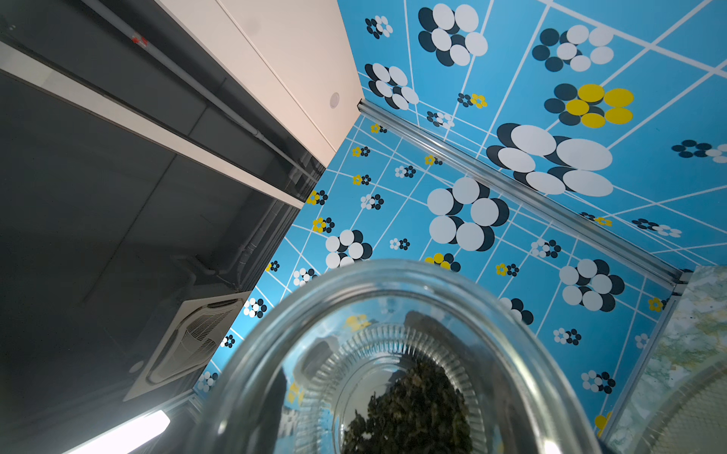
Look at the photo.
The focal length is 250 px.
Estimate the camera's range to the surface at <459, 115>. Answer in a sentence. The camera is separated from the surface at <459, 115> by 62.7 cm.
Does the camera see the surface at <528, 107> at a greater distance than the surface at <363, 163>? No.
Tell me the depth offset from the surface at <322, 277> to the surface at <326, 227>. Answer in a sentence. From the camera, the surface at <326, 227> is more distant than the surface at <322, 277> by 75.4 cm.
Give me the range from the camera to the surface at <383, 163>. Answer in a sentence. In this image, the depth of the surface at <383, 163> is roughly 83.6 cm.
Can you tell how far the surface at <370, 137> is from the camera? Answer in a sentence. The photo places the surface at <370, 137> at a depth of 85.9 cm.
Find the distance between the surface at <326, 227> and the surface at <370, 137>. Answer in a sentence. The surface at <326, 227> and the surface at <370, 137> sit about 31.9 cm from each other.
